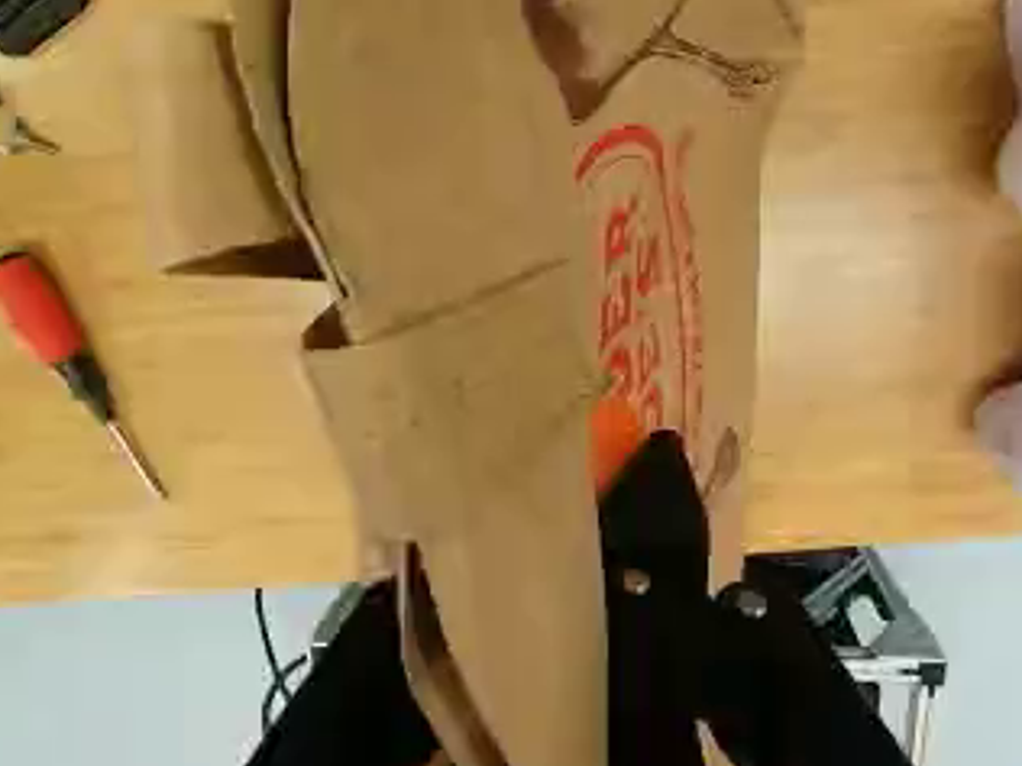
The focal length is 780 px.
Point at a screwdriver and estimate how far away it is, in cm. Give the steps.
Pixel: (24, 292)
Edge pixels: (4, 256), (149, 489)
Apparent size = √((149 - 4)² + (489 - 256)²) = 274 px
True size ≈ 16.0 cm
Distance = focal length · true size / apparent size = 780 · 16.0 / 274 = 45.5 cm
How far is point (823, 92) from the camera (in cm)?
41.8
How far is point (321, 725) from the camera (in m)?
0.104
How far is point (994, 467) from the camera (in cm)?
45.7
